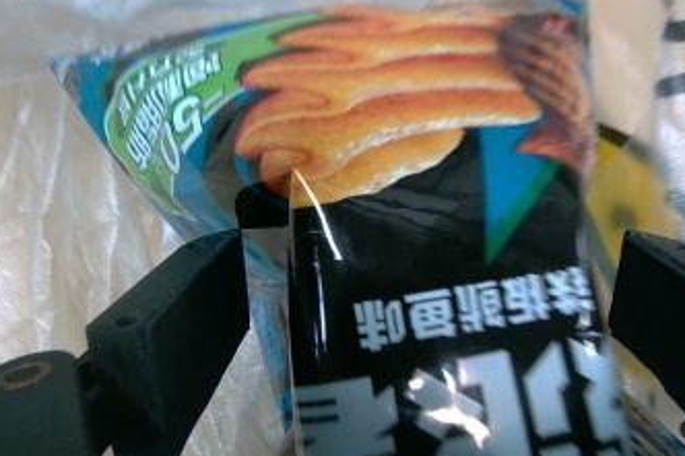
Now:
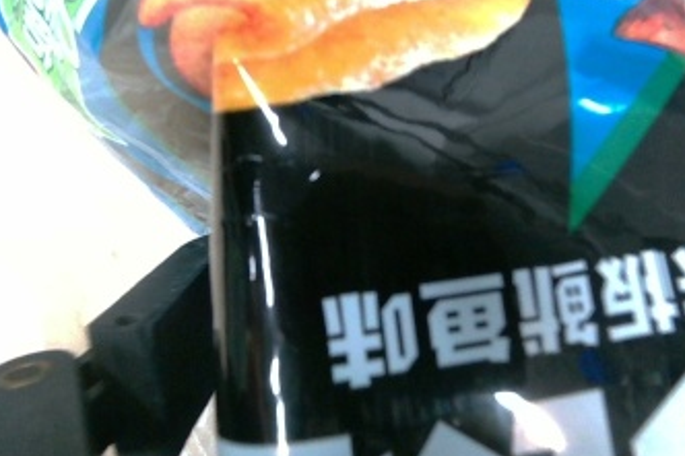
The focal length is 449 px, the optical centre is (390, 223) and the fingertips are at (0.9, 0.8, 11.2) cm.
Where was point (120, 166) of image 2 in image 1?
[179, 238]
